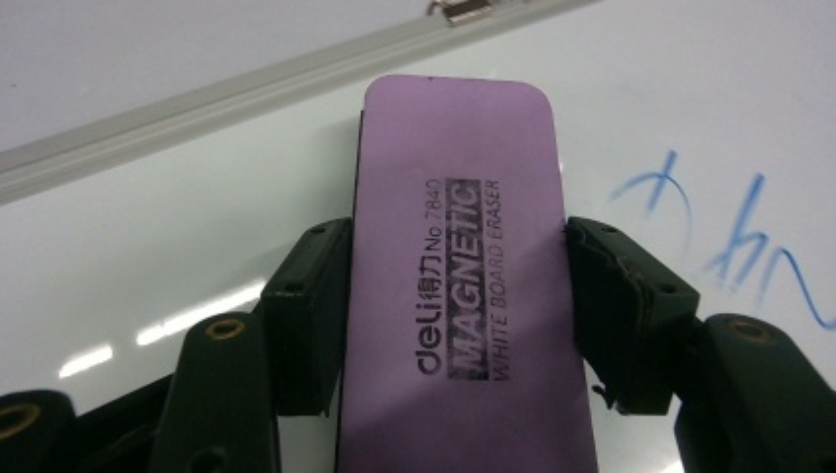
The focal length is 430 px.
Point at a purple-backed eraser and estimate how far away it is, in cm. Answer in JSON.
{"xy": [466, 401], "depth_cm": 7.7}
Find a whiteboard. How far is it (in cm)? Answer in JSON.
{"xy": [687, 83], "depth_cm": 15.9}
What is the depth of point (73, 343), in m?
0.111
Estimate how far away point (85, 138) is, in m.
0.133
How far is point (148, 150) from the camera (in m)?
0.133
